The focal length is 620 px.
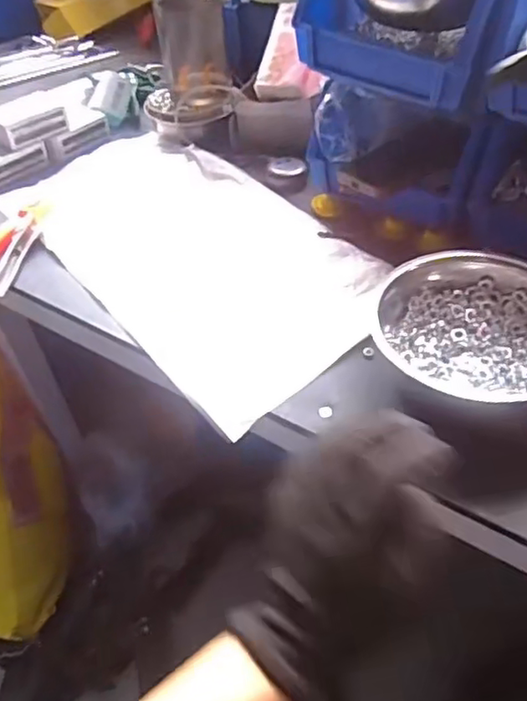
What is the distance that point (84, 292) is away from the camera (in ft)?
2.334

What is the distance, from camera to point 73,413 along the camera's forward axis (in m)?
1.045

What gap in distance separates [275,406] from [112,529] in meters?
0.601

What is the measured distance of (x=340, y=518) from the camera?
0.308m

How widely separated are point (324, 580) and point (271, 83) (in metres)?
0.721

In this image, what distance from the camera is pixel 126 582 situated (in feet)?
3.397

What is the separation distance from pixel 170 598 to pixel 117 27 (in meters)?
1.183

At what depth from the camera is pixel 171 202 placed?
0.836m

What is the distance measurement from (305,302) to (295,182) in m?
0.244

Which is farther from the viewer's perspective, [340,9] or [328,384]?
[340,9]

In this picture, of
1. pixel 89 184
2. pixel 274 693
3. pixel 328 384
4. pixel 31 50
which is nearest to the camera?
pixel 274 693

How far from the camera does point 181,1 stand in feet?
2.696

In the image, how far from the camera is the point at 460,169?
64.7cm

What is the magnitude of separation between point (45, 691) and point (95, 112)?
0.882m

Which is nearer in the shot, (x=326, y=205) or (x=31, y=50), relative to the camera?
(x=326, y=205)

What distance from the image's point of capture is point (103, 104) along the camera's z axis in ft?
3.228

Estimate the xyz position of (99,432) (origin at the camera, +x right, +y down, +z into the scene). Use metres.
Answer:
(-0.273, 0.136, 1.063)

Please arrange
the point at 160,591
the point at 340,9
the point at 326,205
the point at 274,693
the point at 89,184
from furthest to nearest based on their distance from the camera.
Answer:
the point at 160,591, the point at 89,184, the point at 326,205, the point at 340,9, the point at 274,693

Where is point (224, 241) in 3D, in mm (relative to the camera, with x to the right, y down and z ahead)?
(-48, -137, 774)

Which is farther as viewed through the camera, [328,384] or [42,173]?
[42,173]

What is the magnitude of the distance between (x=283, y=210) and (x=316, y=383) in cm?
30.6

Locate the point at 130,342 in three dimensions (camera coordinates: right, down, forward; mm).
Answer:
(-133, -8, 637)

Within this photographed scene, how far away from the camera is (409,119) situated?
741 millimetres
